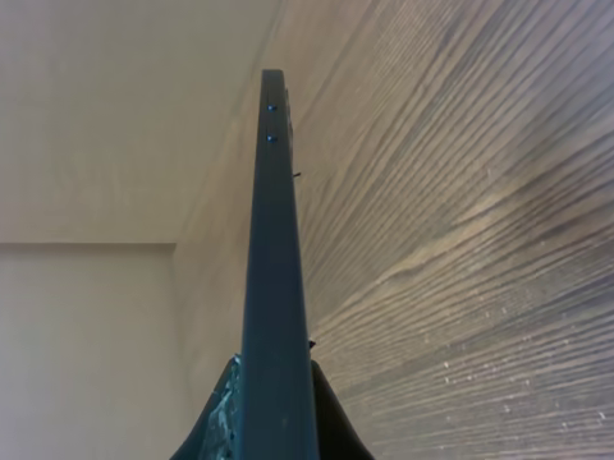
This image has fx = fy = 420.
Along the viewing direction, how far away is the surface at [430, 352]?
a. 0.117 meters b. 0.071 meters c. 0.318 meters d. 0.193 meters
c. 0.318 meters
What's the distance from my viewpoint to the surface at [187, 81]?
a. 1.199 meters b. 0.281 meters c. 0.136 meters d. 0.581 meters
d. 0.581 meters
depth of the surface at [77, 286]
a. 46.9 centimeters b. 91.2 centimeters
b. 91.2 centimeters
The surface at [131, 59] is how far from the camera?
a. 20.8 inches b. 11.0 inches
a. 20.8 inches
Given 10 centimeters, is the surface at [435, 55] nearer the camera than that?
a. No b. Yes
a. No
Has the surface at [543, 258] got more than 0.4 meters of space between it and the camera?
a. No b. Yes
a. No
